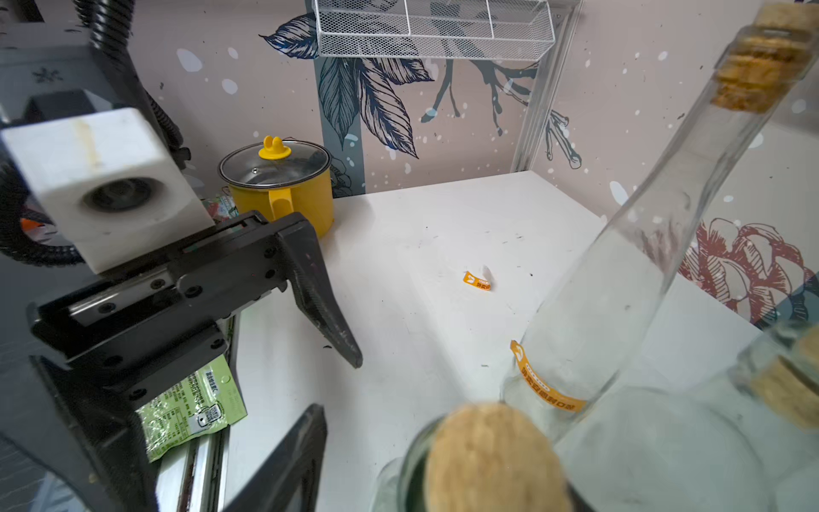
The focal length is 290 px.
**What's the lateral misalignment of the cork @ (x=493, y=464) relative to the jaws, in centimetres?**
1.4 centimetres to the right

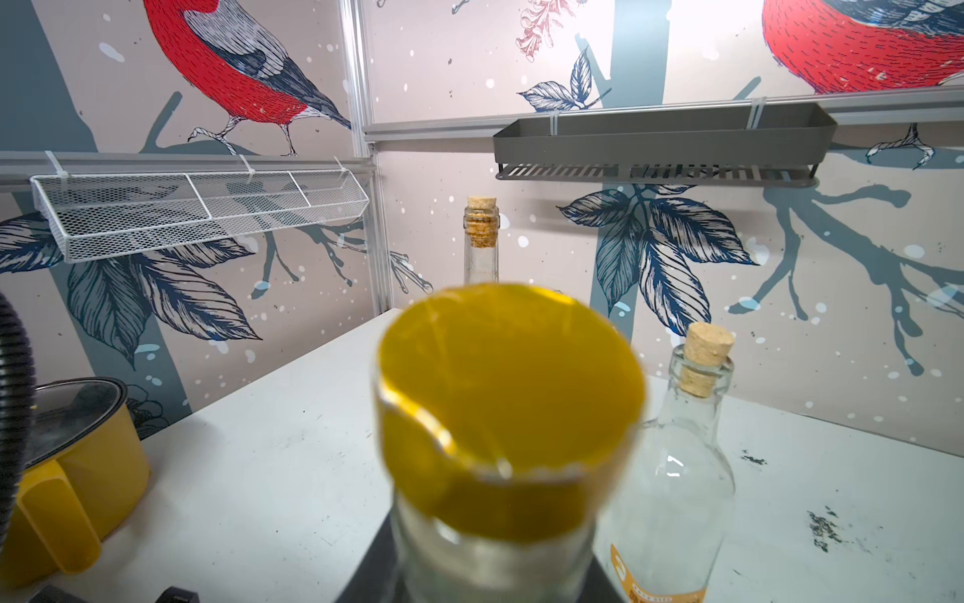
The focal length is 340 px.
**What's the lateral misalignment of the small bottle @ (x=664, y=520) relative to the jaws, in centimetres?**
11.2 centimetres to the right

